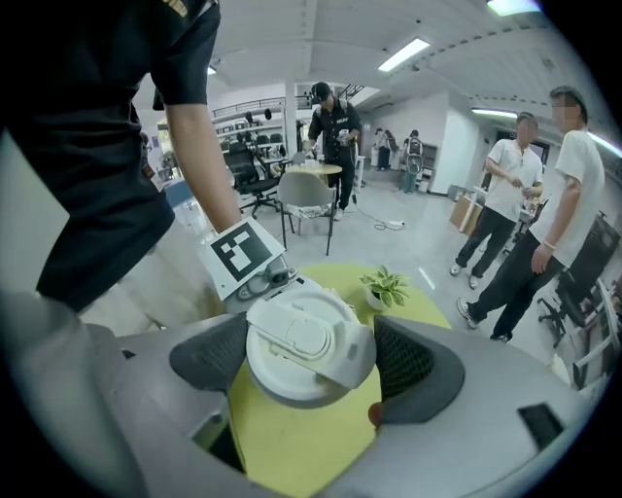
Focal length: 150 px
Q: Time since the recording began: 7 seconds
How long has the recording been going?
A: 7 seconds
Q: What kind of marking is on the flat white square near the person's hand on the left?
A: A black and white square marker pattern
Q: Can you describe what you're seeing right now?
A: A gripper holds a white lidded container over a yellow-green table with a small potted plant, while several people stand around a bright indoor workspace.
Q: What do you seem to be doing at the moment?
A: Gripping a white lidded container
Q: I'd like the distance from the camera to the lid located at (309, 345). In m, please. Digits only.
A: 0.08
